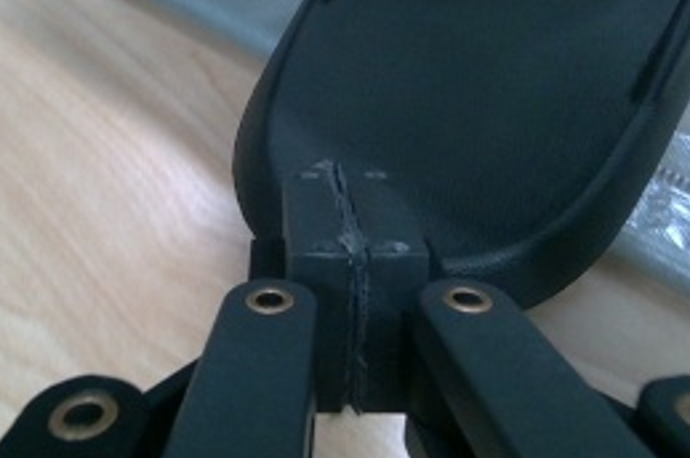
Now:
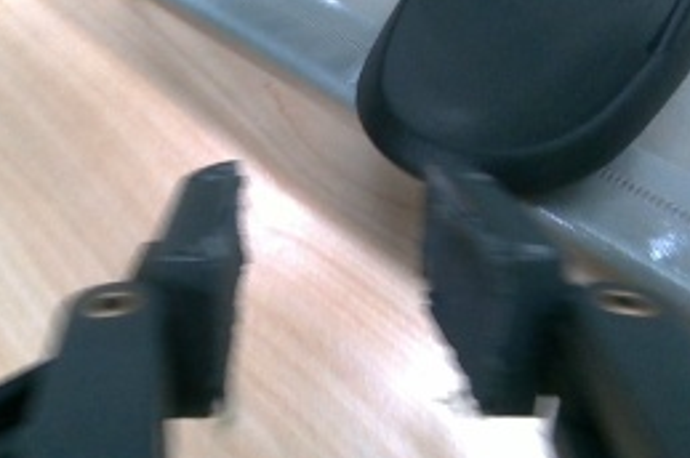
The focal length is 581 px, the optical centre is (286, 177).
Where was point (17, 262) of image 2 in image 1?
out of view
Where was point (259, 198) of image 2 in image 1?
[190, 192]
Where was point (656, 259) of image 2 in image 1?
[685, 250]
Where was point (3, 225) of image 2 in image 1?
out of view
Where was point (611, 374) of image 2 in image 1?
on the gripper
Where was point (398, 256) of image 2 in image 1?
hidden
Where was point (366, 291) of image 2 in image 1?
hidden
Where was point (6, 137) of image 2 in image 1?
out of view
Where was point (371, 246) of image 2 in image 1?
hidden
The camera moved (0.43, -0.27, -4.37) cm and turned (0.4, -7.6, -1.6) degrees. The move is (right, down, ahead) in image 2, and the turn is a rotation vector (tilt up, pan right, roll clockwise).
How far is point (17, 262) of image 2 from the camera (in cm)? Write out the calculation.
Same point in image 1: out of view, so can't triangulate
Depth by eye ≈ 22.6 cm
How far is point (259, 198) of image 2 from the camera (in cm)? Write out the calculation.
Same point in image 1: (190, 192)
Lens distortion: small
Without the rotation = (190, 192) rotated by (-0.4, 7.6, 1.6) degrees = (267, 194)
Disparity in x = 267 − 259 = 8 px, too small to triangulate
Depth by eye ≈ 21.6 cm
